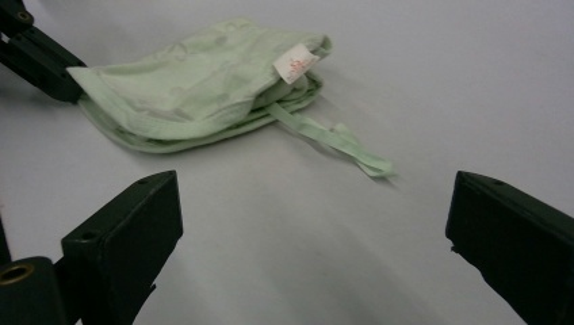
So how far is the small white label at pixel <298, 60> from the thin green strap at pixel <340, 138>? Estimated: 5.1 cm.
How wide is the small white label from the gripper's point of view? Somewhere near 1.9 cm.
